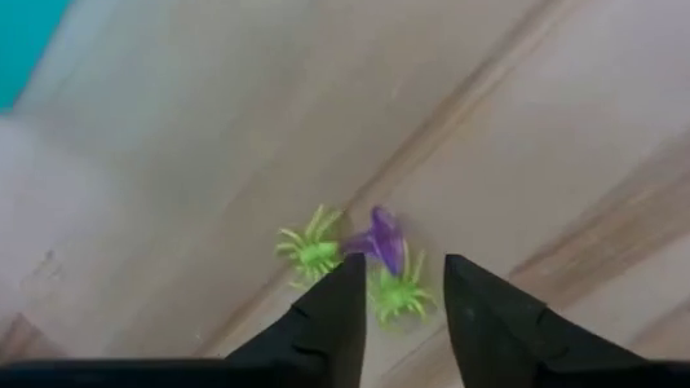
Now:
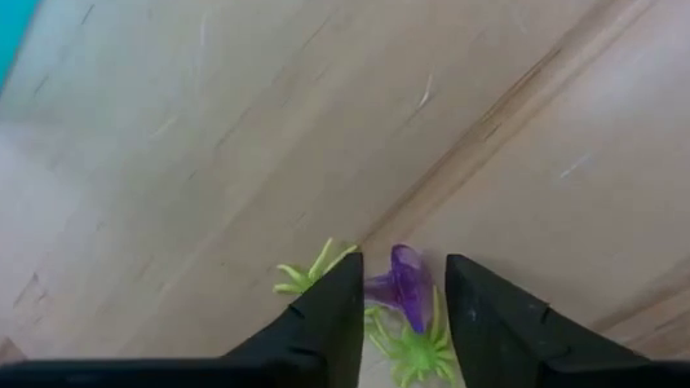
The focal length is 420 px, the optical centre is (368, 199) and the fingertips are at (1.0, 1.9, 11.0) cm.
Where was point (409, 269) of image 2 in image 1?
[386, 227]
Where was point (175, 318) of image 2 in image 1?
[184, 285]
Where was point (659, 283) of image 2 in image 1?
[568, 229]
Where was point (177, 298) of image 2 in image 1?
[187, 266]
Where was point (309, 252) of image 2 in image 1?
[304, 215]
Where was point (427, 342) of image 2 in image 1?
[400, 283]
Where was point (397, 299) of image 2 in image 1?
[376, 250]
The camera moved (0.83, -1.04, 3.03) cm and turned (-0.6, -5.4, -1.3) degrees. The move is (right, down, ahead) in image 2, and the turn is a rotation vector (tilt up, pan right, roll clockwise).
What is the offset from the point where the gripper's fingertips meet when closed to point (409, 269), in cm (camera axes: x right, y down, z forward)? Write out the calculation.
Match in image 1: (386, 227)
Lens distortion: small
Corrected for the turn = (386, 227) rotated by (0.6, 5.4, 1.3) degrees = (425, 224)
Parallax in y = 224 - 269 = -45 px
Pixels from centre = 224 - 199 = 25 px
Depth = (focal length * move down - pixels from centre * move ahead) / parallax = (420 * (-1.04) - 25 * 3.03) / (-45) = (-436.8 - 75.75) / (-45) = -512.55 / (-45) = 11.4 cm
Right of the camera = (x - centre x) * depth / focal length = (409 - 368) * 11.4 / 420 = 1.1 cm
Down from the camera = (y - centre y) * depth / focal length = (269 - 199) * 11.4 / 420 = 1.9 cm
Offset = (right, down, depth) - fingertips = (1.1, 1.9, 11.4) - (1.0, 1.9, 11.0) = (0.1, 0.0, 0.4) cm
Between the fingers? yes
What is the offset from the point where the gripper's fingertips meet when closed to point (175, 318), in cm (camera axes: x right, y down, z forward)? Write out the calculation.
Match in image 1: (184, 285)
Lens distortion: small
Corrected for the turn = (184, 285) rotated by (0.6, 5.4, 1.3) degrees = (228, 274)
Parallax in x = 228 - 175 = 53 px
Pixels from centre = 228 - 368 = -140 px
Depth = (focal length * move right - pixels from centre * move ahead) / parallax = (420 * 0.83 - (-140) * 3.03) / 53 = (348.6 - (-424.2)) / 53 = 772.8 / 53 = 14.6 cm
Right of the camera = (x - centre x) * depth / focal length = (175 - 368) * 14.6 / 420 = -6.7 cm
Down from the camera = (y - centre y) * depth / focal length = (318 - 199) * 14.6 / 420 = 4.1 cm
Offset = (right, down, depth) - fingertips = (-6.7, 4.1, 14.6) - (1.0, 1.9, 11.0) = (-7.7, 2.2, 3.6) cm
Between the fingers? no
